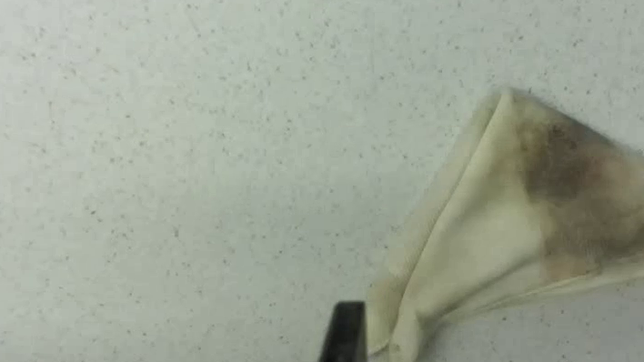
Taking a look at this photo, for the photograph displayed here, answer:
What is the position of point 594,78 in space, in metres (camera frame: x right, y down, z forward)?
(0.160, -0.061, 0.380)

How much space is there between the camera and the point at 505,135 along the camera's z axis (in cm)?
37.0

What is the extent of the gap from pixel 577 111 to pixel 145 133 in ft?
0.84

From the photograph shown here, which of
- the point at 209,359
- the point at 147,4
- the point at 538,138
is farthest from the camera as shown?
the point at 209,359

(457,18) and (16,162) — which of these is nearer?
(457,18)

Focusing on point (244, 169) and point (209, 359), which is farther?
point (209, 359)

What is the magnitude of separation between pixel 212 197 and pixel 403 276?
128mm

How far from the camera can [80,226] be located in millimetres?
437

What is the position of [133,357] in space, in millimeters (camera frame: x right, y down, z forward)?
(-126, 120, 462)

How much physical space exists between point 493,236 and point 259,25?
7.17 inches

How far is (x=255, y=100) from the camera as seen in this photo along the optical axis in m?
0.41

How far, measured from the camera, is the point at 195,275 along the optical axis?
441 millimetres

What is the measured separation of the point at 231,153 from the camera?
0.41m

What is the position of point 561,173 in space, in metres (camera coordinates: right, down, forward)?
(0.139, -0.005, 0.374)

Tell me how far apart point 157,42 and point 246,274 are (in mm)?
149

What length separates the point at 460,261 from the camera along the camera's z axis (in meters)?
0.40

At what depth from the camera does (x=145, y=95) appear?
410mm

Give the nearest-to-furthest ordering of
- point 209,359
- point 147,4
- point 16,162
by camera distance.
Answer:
point 147,4, point 16,162, point 209,359

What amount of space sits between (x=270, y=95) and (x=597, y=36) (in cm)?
19.2

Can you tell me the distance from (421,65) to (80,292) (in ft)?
0.86

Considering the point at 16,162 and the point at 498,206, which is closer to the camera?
the point at 498,206

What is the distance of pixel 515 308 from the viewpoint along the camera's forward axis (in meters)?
0.43

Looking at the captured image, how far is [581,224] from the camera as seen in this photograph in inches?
15.02
